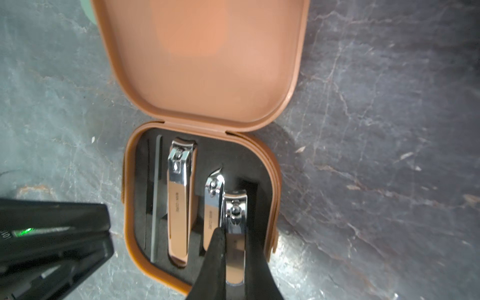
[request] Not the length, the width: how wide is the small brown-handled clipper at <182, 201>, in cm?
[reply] 2.0 cm.
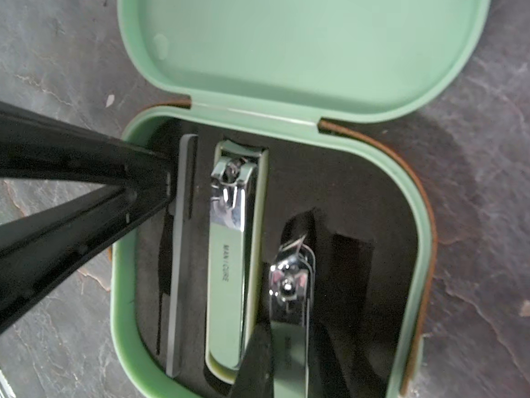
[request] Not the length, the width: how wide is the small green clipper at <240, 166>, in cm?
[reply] 1.8 cm.
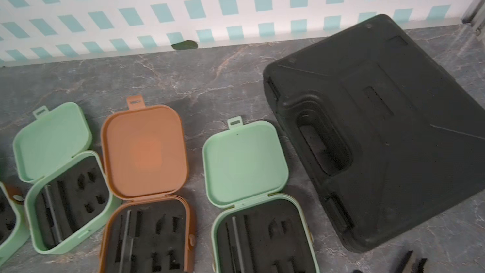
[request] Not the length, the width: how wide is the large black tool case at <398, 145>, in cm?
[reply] 19.0 cm.
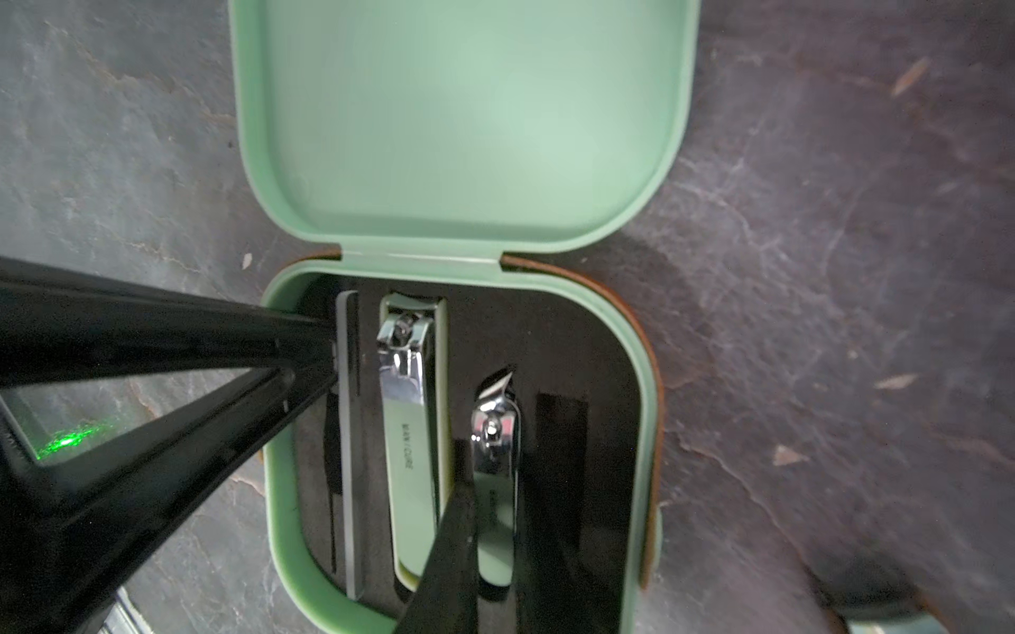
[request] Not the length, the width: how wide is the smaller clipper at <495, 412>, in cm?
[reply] 1.1 cm.
